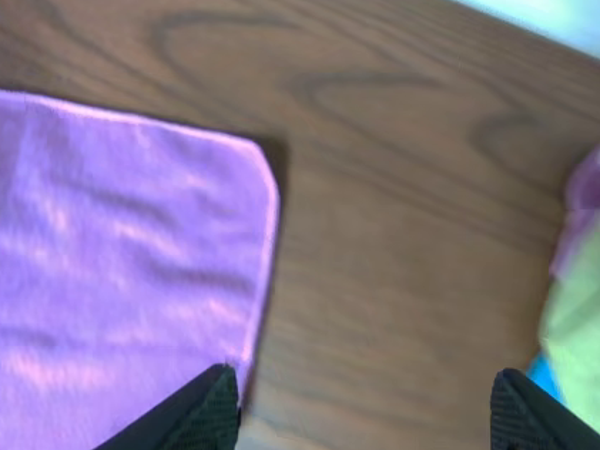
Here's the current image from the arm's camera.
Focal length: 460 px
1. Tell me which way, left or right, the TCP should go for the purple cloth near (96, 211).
Left
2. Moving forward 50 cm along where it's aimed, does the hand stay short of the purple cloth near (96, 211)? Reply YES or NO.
NO
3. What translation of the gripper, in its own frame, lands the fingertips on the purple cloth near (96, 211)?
18.0 cm left, 4.2 cm down, 21.4 cm forward
